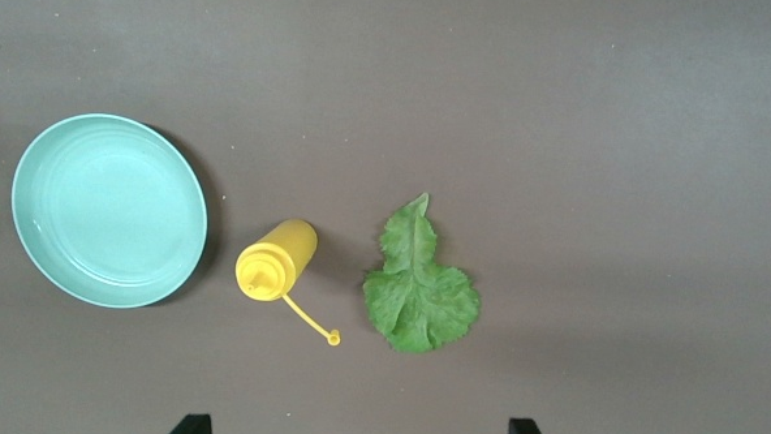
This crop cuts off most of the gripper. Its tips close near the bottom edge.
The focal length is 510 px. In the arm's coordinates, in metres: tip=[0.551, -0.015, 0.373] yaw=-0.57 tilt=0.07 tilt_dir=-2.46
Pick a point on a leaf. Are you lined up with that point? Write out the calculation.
Leaf: pixel (422, 303)
Going straight down, the gripper lands at: (392, 238)
Offset right in the picture ≈ 0.033 m
Offset up in the picture ≈ -0.069 m
Picture right, in the arm's axes = (cos(yaw), sin(yaw)) = (cos(-0.57), sin(-0.57)) = (0.842, -0.540)
Picture up, in the arm's axes = (-sin(yaw), cos(yaw)) = (0.540, 0.842)
Move = offset right * picture right + offset up * picture up = 0.033 * (0.842, -0.540) + (-0.069) * (0.540, 0.842) = (-0.009, -0.076) m
Goal = tip + move = (0.551, -0.015) + (-0.009, -0.076) = (0.542, -0.091) m
Length of the move = sqrt((-0.009)^2 + (-0.076)^2) = 0.077 m
Lined up (within 0.02 m)? 0.077 >= 0.02, so no
